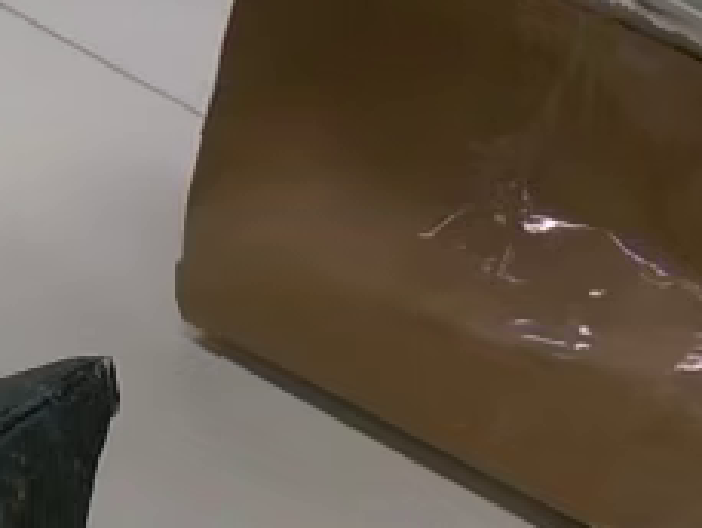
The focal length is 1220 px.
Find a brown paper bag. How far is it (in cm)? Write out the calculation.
Position in the image: (651, 283)
Edges: (477, 466), (645, 21)
Apparent size = √((645 - 477)² + (466 - 21)²) = 476 px
Real size ≈ 12.8 cm
Distance from the camera = focal length × real size / apparent size = 1220 × 12.8 / 476 = 32.8 cm
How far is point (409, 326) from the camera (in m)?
0.339
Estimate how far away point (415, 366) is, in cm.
34.3
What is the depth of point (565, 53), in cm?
31.1
